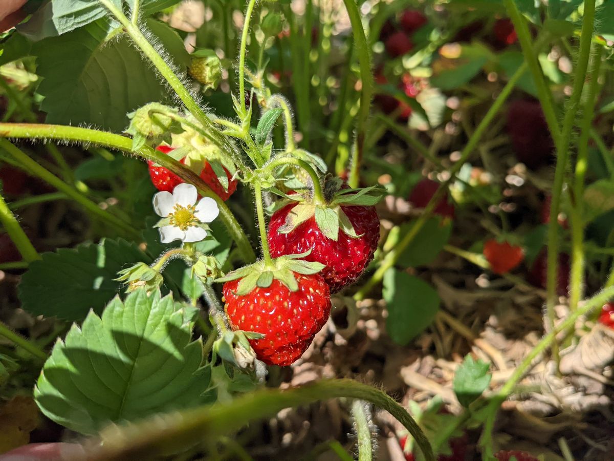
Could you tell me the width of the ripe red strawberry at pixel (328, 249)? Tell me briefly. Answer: Close to 2.8 cm.
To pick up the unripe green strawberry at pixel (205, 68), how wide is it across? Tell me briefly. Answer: Close to 0.9 cm.
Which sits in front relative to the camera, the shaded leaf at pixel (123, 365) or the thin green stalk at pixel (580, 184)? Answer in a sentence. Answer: The nearer one is the shaded leaf.
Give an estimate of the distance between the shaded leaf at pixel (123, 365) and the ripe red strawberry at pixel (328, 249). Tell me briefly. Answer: approx 6.0 cm
